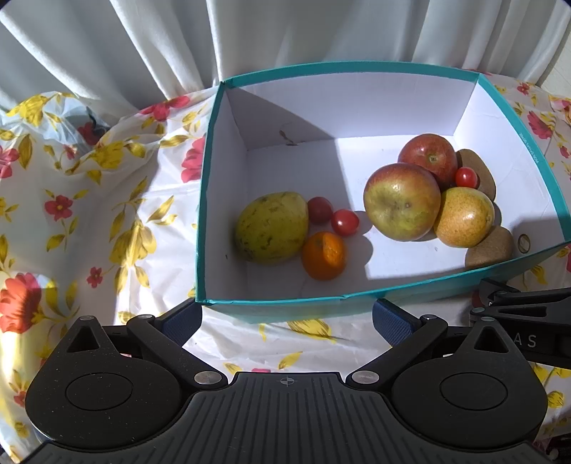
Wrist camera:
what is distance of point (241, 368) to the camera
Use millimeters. Depth: 218 mm.
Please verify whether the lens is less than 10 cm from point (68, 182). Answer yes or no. No.
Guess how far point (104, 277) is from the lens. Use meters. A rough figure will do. Point (104, 277) sits about 0.27 m away.
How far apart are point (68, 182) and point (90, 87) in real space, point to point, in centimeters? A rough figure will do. roughly 16 cm
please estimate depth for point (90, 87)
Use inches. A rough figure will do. That's 11 in.
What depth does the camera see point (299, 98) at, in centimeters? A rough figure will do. Depth: 25 cm.
